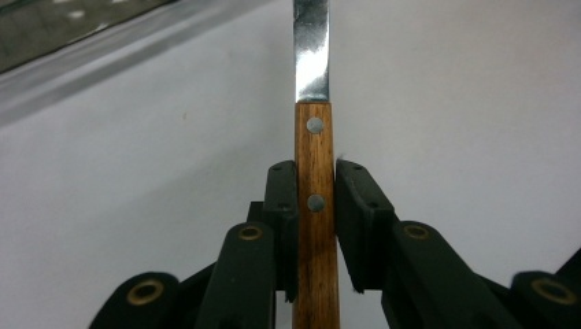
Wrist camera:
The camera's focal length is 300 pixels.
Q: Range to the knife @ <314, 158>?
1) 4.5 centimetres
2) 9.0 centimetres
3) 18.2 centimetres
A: 2
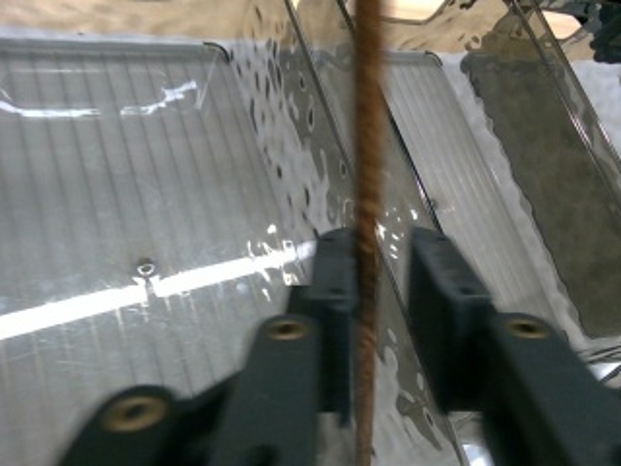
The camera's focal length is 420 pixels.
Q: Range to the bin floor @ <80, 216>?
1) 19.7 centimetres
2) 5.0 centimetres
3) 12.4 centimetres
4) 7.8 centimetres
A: 1
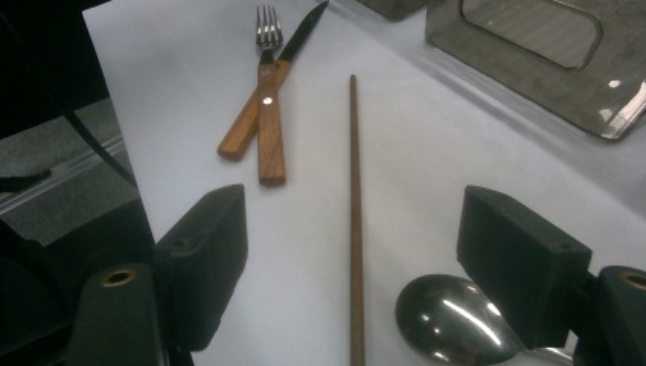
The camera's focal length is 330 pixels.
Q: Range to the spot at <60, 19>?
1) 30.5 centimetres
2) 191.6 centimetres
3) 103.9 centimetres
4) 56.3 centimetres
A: 3
